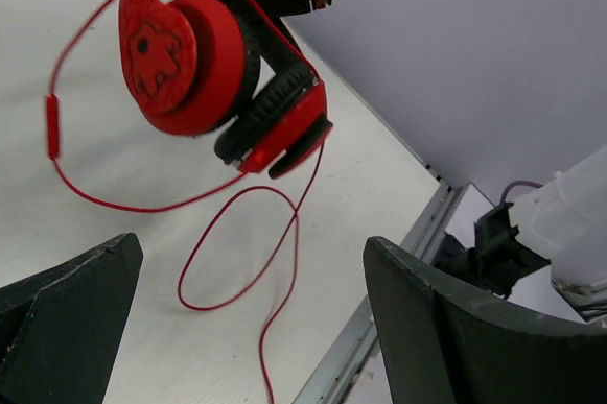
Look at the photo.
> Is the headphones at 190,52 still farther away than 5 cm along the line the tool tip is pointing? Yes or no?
yes
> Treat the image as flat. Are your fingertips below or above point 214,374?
above
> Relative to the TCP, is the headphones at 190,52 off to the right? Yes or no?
no
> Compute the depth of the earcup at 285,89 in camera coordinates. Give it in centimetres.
25.6 cm
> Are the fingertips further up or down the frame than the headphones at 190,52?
down
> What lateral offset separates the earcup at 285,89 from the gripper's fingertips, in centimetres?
right by 1.7 cm
